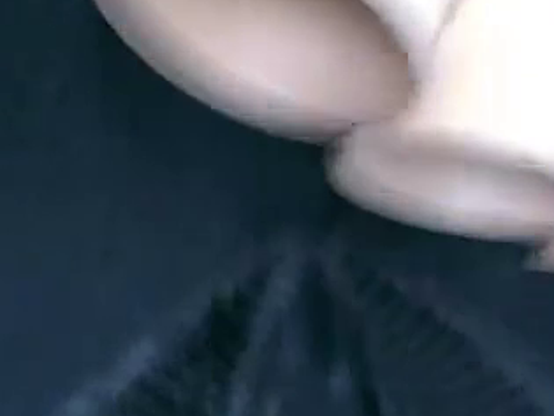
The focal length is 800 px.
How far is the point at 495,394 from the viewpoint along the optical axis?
97 mm

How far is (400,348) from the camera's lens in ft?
0.356

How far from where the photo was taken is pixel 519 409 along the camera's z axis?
9.4 centimetres

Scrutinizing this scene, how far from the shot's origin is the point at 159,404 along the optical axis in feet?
0.331

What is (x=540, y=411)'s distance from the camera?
93mm
